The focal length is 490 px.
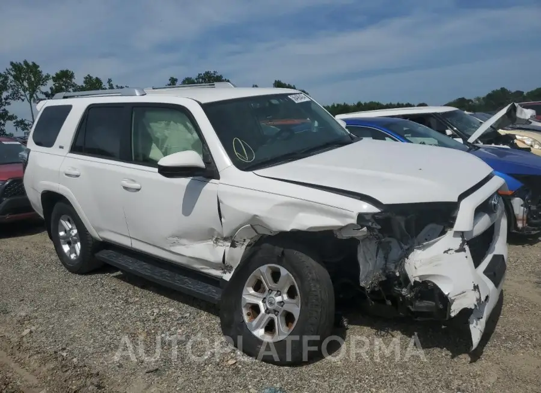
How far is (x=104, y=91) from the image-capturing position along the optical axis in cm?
537

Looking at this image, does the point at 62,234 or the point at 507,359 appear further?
the point at 62,234

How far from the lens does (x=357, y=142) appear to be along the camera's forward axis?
4.61 metres

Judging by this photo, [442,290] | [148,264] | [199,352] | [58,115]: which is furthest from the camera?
[58,115]

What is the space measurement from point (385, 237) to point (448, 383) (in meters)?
0.99

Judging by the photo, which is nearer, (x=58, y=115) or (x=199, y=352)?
(x=199, y=352)

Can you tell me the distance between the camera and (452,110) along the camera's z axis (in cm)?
856

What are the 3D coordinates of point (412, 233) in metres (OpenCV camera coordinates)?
(0.92, 0.24, 3.22)

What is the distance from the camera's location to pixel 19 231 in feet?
28.1

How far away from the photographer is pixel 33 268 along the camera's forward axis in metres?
6.10

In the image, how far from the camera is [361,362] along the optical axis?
11.2ft

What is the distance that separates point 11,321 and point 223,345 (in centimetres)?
218

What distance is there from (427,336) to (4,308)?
399cm

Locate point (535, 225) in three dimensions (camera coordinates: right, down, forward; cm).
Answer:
(302, 33, 564)

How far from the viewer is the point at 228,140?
3908 millimetres

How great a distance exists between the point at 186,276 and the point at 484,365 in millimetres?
2378

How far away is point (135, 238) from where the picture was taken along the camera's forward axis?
455 centimetres

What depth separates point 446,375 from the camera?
10.6ft

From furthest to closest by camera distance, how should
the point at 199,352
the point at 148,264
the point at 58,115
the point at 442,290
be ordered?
the point at 58,115, the point at 148,264, the point at 199,352, the point at 442,290

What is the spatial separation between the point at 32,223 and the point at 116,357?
632 cm

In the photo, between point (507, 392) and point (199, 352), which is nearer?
point (507, 392)

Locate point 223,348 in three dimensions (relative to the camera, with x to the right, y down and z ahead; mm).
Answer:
(-353, 1155, 3752)

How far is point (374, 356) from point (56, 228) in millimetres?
3998
